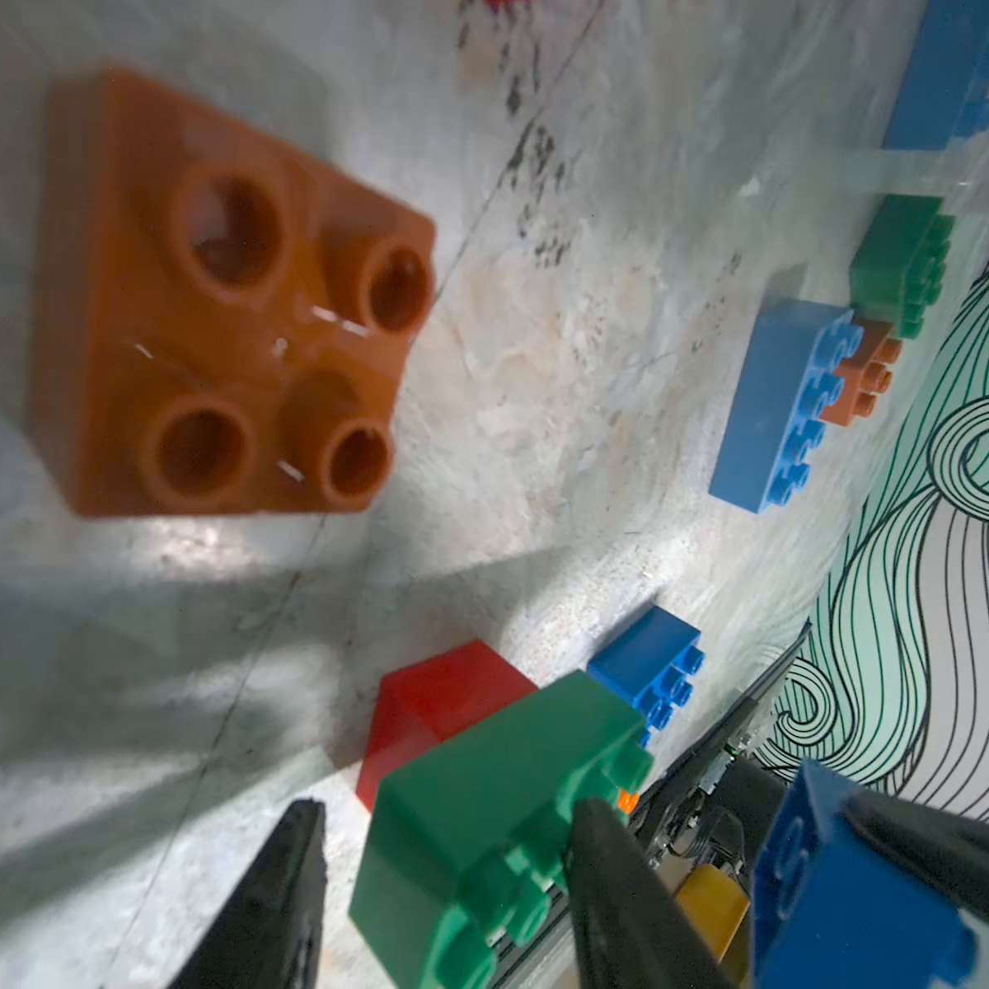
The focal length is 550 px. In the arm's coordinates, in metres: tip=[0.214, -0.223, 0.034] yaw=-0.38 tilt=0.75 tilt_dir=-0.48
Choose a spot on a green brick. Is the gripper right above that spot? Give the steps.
Green brick: at (898, 265)
Where the gripper would land: (441, 818)
Offset right in the image ≈ 0.260 m
Offset up in the image ≈ 0.055 m
Image right, in the arm's axes = (cos(yaw), sin(yaw)) = (cos(-0.38), sin(-0.38)) = (0.929, -0.371)
Image up, in the arm's axes = (-sin(yaw), cos(yaw)) = (0.371, 0.929)
Move = offset right × image right + offset up × image up = 0.260 × (0.929, -0.371) + 0.055 × (0.371, 0.929) = (0.262, -0.045) m
New position = tip + move = (0.214, -0.223) + (0.262, -0.045) = (0.476, -0.268) m
Distance to move = √(0.262² + (-0.045)²) = 0.266 m
Lined up (within 0.02 m)? 0.266 ≥ 0.02, so no
